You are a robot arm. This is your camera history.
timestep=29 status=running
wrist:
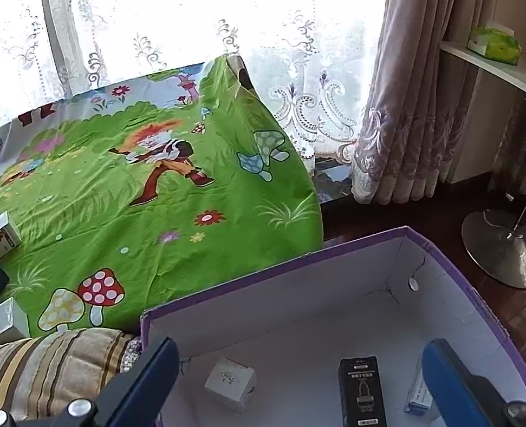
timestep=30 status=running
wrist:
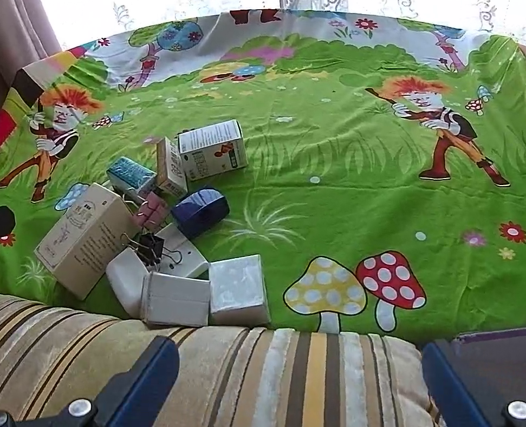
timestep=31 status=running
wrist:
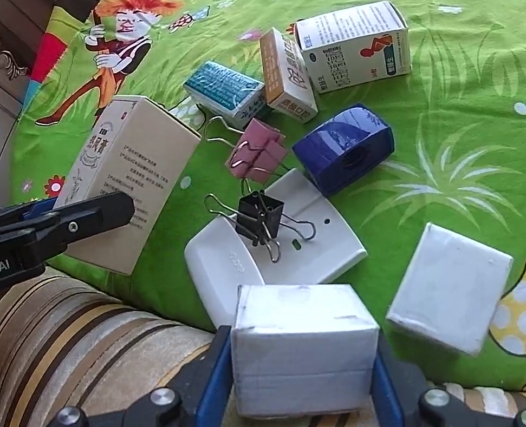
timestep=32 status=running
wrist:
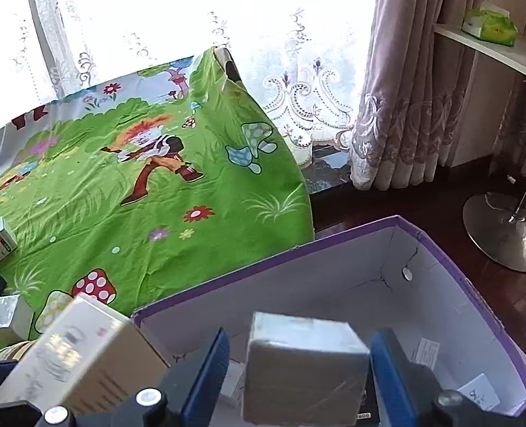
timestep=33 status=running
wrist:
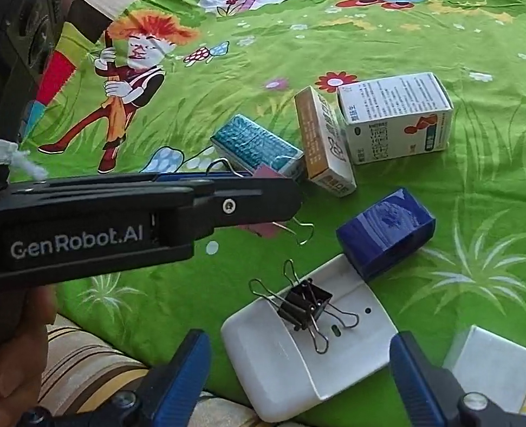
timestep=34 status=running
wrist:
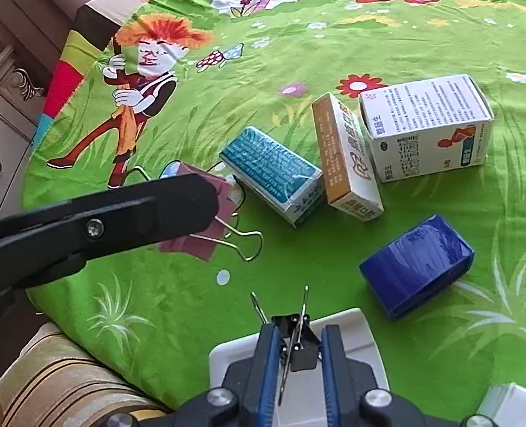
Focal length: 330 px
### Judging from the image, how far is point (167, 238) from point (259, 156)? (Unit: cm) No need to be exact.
11 centimetres.

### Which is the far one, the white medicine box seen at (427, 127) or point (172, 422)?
The white medicine box seen at (427, 127).

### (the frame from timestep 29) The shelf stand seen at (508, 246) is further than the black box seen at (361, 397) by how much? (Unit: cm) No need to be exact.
78 centimetres.

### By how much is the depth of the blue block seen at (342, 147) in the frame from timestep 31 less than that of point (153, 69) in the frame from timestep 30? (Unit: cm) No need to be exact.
45 centimetres.

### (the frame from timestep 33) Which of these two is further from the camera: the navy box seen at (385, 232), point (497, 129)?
Point (497, 129).

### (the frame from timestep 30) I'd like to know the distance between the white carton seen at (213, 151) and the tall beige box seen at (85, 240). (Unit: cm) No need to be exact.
16 centimetres.

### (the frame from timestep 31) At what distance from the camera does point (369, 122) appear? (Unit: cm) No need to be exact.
16 centimetres.

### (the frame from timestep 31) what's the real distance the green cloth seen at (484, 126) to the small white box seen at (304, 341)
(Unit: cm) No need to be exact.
17 centimetres.

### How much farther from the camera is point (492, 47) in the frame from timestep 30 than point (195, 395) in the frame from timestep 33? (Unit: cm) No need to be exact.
33 centimetres.

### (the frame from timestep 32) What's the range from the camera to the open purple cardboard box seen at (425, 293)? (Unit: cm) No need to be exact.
34 centimetres.

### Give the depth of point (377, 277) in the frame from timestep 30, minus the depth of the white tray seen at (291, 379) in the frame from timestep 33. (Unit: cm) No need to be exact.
12 centimetres.

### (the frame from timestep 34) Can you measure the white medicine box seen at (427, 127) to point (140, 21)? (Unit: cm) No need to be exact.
41 centimetres.

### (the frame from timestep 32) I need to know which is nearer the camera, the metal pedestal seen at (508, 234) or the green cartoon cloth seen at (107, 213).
The green cartoon cloth.

